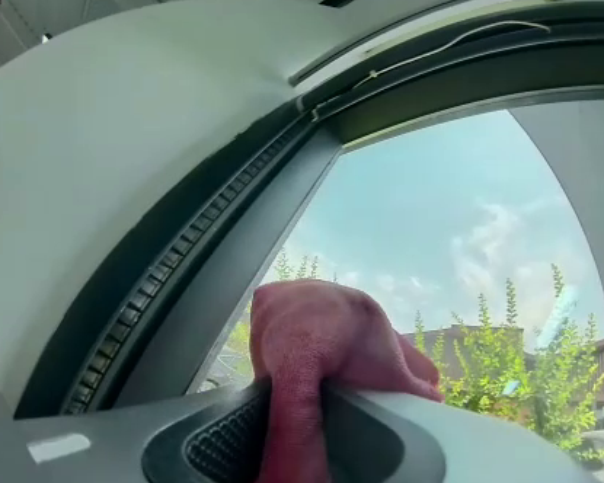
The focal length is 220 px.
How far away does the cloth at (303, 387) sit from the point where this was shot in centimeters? 8.5 centimeters
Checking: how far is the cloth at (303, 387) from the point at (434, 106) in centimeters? 38.5 centimeters
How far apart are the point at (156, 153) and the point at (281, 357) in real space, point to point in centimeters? 24.3 centimeters
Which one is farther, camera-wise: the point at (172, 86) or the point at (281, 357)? the point at (172, 86)
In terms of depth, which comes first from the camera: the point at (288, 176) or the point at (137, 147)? the point at (137, 147)
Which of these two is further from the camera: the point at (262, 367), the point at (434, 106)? the point at (434, 106)
